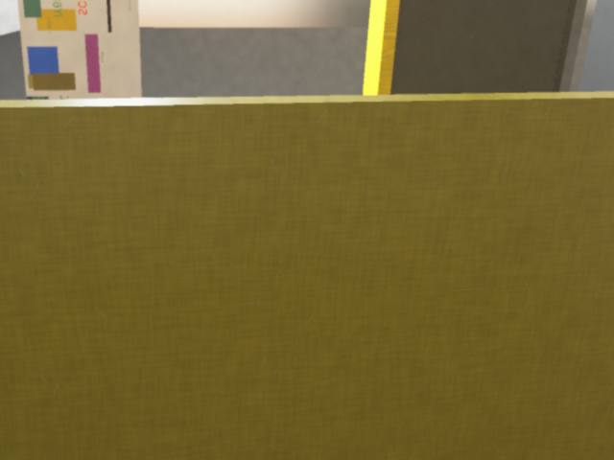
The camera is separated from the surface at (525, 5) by 4ft.
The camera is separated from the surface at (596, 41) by 9ft.
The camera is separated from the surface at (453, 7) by 4ft.
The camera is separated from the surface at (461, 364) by 4ft.
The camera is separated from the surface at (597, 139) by 3ft.
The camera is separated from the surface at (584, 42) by 20ft.
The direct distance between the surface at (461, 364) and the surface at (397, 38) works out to 2ft.
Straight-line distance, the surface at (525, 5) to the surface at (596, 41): 5ft.
